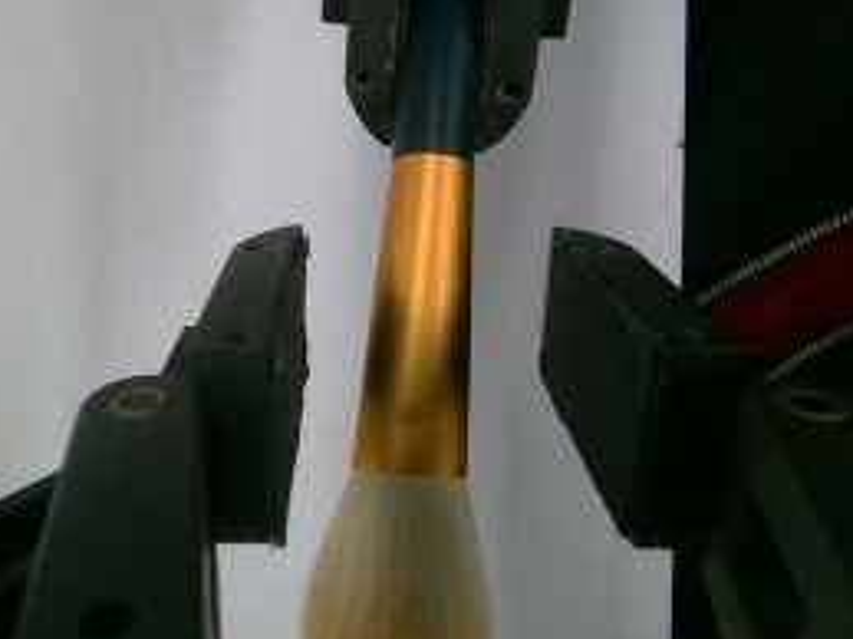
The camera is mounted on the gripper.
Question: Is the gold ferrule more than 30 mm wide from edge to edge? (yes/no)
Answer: no

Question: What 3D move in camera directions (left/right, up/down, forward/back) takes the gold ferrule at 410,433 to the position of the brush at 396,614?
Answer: 2 mm left / 22 mm down / 6 mm back

